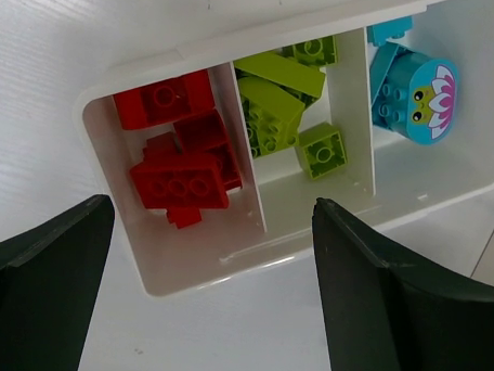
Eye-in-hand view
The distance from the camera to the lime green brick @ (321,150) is 0.328 m.
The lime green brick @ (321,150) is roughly 0.036 m across.
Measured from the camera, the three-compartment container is 0.327 m away.
